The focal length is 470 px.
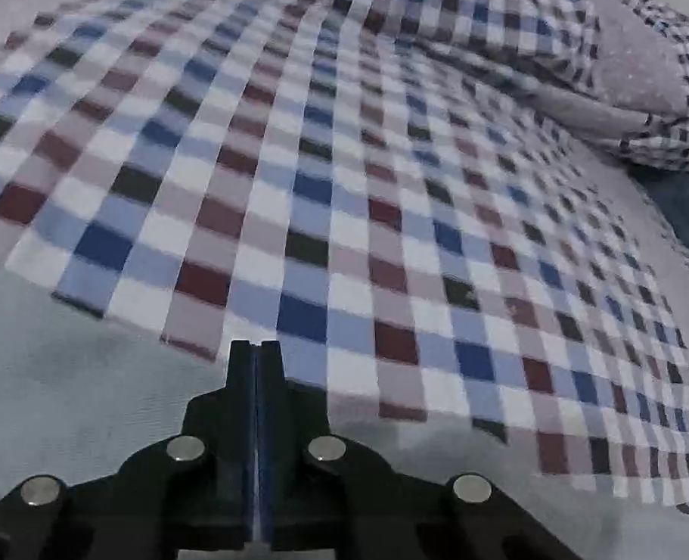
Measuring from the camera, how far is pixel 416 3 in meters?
0.52

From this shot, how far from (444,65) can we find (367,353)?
48.7cm

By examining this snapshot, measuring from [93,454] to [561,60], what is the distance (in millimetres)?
690

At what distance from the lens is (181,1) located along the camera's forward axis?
0.39 m

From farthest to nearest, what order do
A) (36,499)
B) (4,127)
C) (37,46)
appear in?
(37,46)
(4,127)
(36,499)

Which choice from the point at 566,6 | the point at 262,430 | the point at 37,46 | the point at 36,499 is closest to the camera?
the point at 36,499

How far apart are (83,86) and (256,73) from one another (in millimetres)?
149

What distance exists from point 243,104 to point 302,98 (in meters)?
0.06

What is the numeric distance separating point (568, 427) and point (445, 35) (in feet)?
1.66

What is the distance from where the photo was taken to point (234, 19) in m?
0.41

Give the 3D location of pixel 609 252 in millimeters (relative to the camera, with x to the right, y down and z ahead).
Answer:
(295, -22, 454)

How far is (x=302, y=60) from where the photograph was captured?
1.329ft

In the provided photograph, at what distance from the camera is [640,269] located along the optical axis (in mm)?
466

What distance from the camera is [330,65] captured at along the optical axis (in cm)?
42.1

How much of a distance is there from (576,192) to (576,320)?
264mm

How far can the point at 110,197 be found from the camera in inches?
8.09

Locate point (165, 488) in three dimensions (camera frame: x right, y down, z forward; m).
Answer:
(-0.027, 0.035, 0.066)

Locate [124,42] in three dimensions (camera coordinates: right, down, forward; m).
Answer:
(-0.166, -0.186, 0.299)

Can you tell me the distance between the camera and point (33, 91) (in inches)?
8.83

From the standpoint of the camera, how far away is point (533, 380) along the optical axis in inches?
9.99

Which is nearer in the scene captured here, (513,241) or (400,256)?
(400,256)

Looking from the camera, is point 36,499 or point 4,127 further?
point 4,127

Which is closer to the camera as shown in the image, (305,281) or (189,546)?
(189,546)
